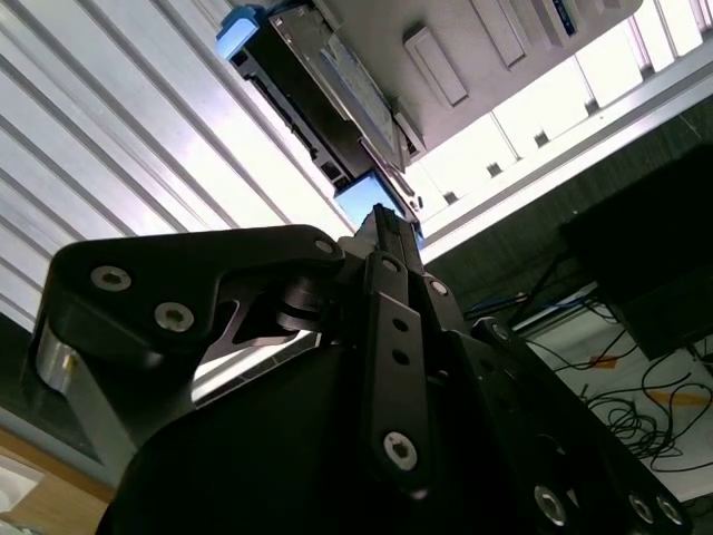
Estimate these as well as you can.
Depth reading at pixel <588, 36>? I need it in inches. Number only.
11.2
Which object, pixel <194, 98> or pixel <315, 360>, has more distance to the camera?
pixel <194, 98>
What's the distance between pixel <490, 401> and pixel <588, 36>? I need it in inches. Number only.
11.7
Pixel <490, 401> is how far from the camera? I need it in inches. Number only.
3.1
